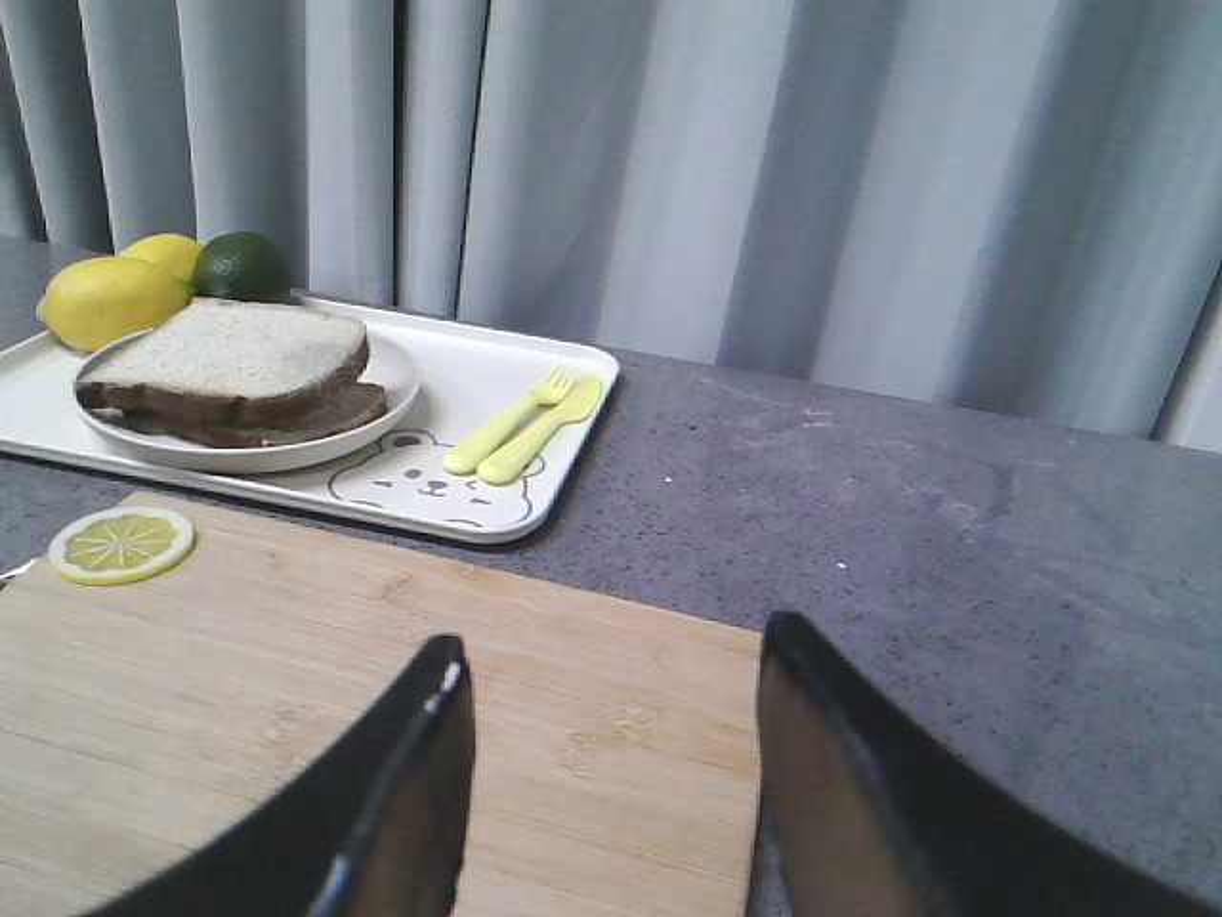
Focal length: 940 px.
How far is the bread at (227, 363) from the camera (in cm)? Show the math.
Physical size ≈ 15.0 cm
Edges: (100, 363), (365, 363)
Apparent size = 365 - 100 = 265 px
Depth = focal length * physical size / apparent size = 940 * 15.0 / 265 = 53.2 cm
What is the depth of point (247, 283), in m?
0.67
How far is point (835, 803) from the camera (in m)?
0.08
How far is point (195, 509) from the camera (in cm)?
46.9
